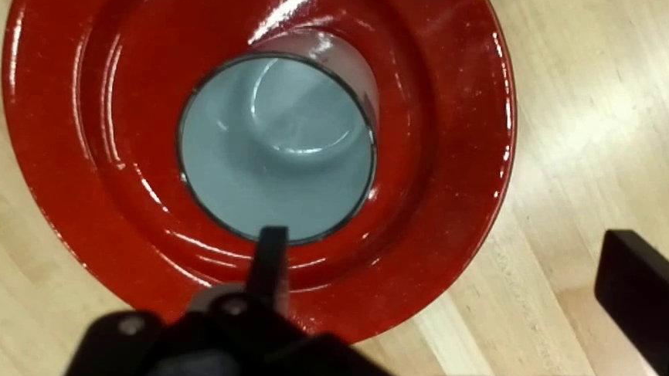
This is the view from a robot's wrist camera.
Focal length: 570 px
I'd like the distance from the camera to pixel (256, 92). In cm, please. Approx. 28.8 centimeters.
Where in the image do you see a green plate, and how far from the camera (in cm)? Can't see any green plate.
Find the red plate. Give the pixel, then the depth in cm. (54, 65), 28.8 centimeters
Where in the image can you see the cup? (277, 157)
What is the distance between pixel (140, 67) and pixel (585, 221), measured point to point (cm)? Approx. 24.8 centimeters.
